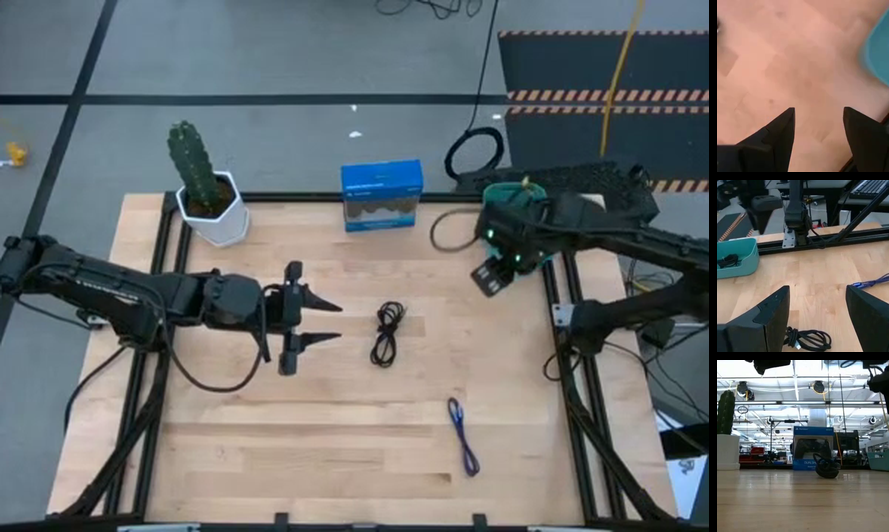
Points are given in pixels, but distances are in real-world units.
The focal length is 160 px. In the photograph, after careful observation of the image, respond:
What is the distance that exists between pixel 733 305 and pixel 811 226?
0.387m

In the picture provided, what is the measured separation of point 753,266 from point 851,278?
330 mm

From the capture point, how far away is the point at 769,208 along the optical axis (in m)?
0.310

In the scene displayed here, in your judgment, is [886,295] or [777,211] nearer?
[886,295]

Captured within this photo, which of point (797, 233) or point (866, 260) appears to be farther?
point (797, 233)

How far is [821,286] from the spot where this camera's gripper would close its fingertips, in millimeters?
354

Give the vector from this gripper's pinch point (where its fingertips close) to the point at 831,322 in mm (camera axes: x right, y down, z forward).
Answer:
(58, 115, 256)

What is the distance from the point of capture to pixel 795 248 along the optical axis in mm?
616

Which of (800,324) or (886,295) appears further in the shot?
(886,295)

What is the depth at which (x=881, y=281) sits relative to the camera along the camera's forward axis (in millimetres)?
432

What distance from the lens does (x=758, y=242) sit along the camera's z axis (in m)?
0.720

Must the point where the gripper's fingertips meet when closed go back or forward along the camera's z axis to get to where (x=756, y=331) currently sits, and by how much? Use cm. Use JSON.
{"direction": "back", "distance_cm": 5.7}

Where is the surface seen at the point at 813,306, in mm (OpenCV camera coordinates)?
(27, 107, 408)

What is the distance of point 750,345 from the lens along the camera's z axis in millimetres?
47

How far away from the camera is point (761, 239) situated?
2.409 feet

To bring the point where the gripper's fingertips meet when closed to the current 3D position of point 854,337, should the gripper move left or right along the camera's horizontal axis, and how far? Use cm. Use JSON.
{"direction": "right", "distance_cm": 10.1}

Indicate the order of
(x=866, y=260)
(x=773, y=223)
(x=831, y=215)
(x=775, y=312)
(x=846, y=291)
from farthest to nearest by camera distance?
1. (x=773, y=223)
2. (x=831, y=215)
3. (x=866, y=260)
4. (x=846, y=291)
5. (x=775, y=312)

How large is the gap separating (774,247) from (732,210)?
3.962 metres

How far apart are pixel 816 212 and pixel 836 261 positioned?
258.7 cm

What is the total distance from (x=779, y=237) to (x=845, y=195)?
1.379 ft

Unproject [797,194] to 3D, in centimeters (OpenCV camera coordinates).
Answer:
(-1.9, -24.4, 53.0)

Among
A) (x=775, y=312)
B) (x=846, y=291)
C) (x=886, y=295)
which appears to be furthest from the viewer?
(x=886, y=295)

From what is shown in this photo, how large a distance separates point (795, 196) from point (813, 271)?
0.264m

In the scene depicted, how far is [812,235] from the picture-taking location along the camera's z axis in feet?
2.282

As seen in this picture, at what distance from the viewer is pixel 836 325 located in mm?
359

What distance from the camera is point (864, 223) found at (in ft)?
2.313

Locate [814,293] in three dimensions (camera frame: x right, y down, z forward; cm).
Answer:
(3.3, 7.9, 44.3)
